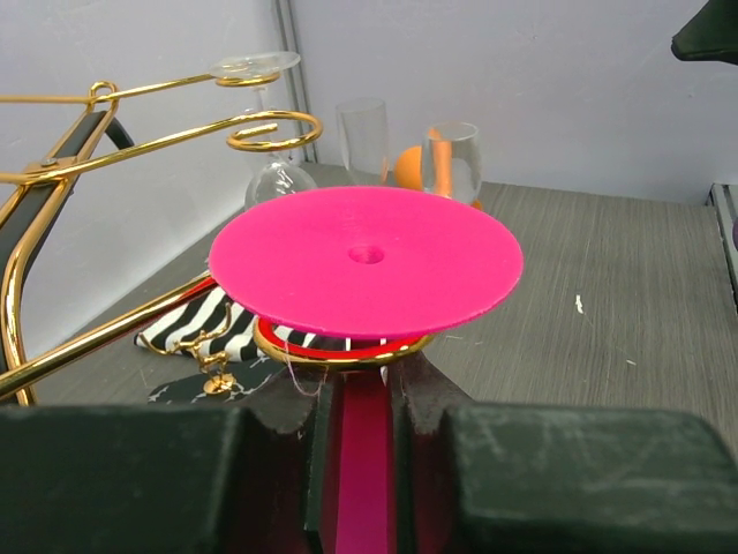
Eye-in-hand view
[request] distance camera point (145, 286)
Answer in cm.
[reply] about 62.2 centimetres
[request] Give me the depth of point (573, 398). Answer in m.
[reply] about 0.408 metres
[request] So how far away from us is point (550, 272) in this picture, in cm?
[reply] about 55.6 centimetres
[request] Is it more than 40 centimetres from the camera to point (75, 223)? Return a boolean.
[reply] true
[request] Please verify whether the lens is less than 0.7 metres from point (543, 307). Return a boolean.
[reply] true
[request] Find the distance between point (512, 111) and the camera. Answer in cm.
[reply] about 74.6 centimetres
